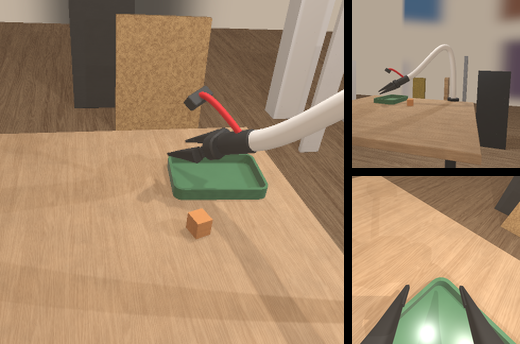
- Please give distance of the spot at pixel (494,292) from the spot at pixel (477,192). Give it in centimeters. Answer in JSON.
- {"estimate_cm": 251.9}
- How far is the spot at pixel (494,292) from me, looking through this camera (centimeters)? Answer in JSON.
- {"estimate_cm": 21.5}
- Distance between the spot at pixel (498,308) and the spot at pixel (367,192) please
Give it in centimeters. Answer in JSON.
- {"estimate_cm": 48.5}
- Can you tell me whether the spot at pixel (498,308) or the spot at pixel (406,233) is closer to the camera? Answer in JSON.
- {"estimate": "spot at pixel (498,308)"}
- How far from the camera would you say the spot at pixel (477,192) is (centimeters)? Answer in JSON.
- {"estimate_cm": 215.6}
